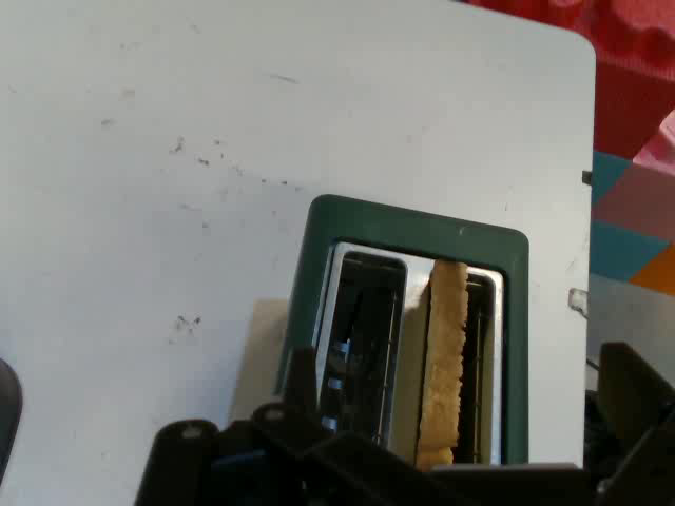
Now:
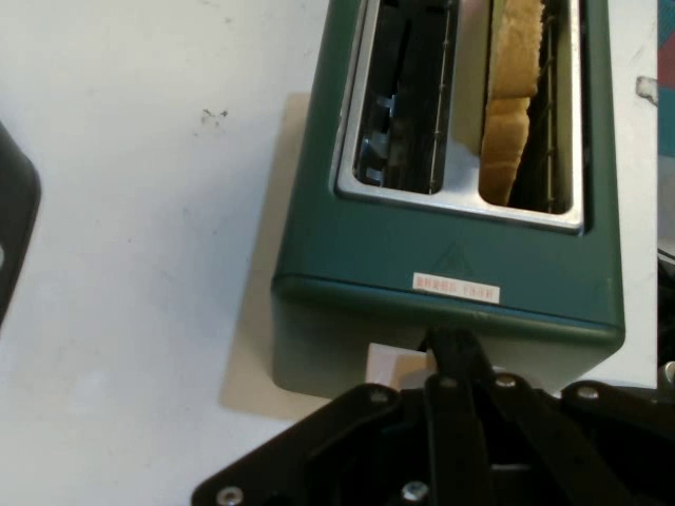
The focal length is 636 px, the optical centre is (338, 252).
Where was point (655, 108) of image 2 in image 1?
[585, 320]
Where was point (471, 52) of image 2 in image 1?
[410, 364]
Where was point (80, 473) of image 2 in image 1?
out of view
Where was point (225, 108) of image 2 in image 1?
[198, 314]
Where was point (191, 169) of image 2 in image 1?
[164, 376]
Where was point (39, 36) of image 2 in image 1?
[30, 236]
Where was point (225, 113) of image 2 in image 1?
[198, 320]
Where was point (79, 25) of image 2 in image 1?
[69, 226]
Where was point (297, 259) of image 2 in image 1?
out of view
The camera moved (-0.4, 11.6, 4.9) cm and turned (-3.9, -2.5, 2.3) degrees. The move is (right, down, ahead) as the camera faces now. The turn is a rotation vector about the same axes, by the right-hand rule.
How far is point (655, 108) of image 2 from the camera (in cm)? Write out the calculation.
Same point in image 1: (585, 320)
Lens distortion: small
Without the rotation = (585, 320) rotated by (3.9, 2.5, -2.3) degrees = (618, 267)
Shift in y = 267 - 108 = 159 px
Pixels from centre = 267 - 252 = 15 px
Depth = (focal length * move down - pixels from centre * move ahead) / shift = (636 * 11.6 - 15 * 4.9) / 159 = (7377.6 - 73.5) / 159 = 7304.1 / 159 = 45.9 cm
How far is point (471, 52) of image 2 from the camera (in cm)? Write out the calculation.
Same point in image 1: (410, 364)
Lens distortion: small
Without the rotation = (410, 364) rotated by (3.9, 2.5, -2.3) degrees = (441, 317)
Shift in y = 317 - 52 = 265 px
Pixels from centre = 317 - 252 = 65 px
Depth = (focal length * move down - pixels from centre * move ahead) / shift = (636 * 11.6 - 65 * 4.9) / 265 = (7377.6 - 318.5) / 265 = 7059.1 / 265 = 26.6 cm
